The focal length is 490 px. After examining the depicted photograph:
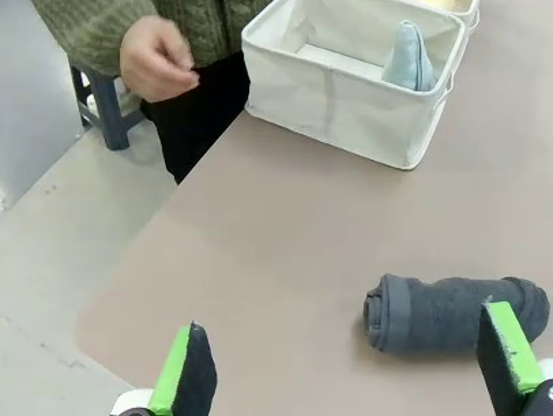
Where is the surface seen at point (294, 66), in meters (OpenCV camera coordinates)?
(0.024, -0.186, 0.633)

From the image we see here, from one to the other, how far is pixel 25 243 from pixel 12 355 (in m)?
0.429

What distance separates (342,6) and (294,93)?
0.217 m

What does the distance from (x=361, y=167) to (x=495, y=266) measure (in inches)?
9.08

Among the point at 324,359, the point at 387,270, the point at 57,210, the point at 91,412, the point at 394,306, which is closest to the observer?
the point at 394,306

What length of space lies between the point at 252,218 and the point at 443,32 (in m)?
0.415

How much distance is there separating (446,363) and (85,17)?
59.0 cm

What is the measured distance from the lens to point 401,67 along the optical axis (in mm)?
580

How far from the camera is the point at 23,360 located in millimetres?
1378

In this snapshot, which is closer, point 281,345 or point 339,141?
point 281,345

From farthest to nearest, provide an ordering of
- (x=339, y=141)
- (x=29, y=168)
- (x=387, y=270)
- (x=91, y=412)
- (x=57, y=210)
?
(x=29, y=168), (x=57, y=210), (x=91, y=412), (x=339, y=141), (x=387, y=270)

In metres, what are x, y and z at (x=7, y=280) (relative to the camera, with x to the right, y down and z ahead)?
(-0.942, 0.261, 1.547)

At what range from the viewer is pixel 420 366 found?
51.7 cm

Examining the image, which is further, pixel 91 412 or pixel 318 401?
pixel 91 412

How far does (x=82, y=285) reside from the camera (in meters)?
1.548

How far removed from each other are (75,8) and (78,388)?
46.11 inches

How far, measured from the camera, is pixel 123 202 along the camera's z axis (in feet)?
5.764

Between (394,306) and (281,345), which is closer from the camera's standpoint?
(394,306)

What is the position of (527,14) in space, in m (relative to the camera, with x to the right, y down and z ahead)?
(0.569, -0.434, 0.959)

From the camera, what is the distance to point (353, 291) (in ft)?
1.884

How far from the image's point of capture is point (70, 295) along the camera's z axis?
152.3 cm

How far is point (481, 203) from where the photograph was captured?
64.9 centimetres

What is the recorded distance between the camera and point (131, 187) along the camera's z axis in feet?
5.895
